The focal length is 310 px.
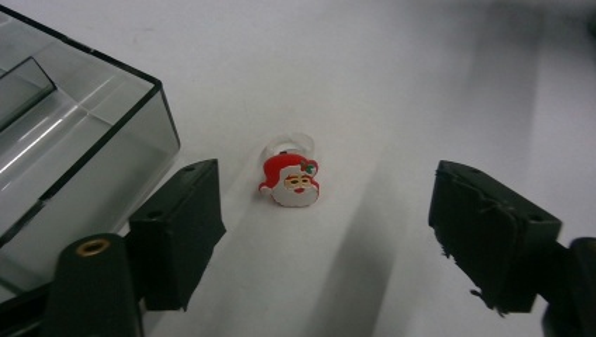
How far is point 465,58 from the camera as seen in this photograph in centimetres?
18.4

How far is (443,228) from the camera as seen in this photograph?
0.293 feet

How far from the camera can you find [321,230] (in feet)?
0.398

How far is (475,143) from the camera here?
15.3cm

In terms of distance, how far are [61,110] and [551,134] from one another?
239 mm

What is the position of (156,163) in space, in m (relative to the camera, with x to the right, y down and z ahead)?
(-0.051, -0.002, 0.111)

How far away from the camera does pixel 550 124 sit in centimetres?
16.7

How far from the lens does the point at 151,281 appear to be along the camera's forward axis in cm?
6.7

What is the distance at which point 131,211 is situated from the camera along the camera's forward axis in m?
0.101

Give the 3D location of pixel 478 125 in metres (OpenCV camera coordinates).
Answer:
(0.095, -0.023, 0.159)

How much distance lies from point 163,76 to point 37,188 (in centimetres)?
7.1

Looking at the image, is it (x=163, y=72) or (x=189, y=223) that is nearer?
(x=189, y=223)

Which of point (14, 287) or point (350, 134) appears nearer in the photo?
point (14, 287)

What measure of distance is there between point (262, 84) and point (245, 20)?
50 millimetres

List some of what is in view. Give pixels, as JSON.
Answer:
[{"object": "Santa ring", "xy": [291, 181]}]

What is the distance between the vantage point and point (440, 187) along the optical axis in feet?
0.294

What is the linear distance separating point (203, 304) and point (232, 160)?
57 millimetres

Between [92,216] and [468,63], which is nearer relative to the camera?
[92,216]
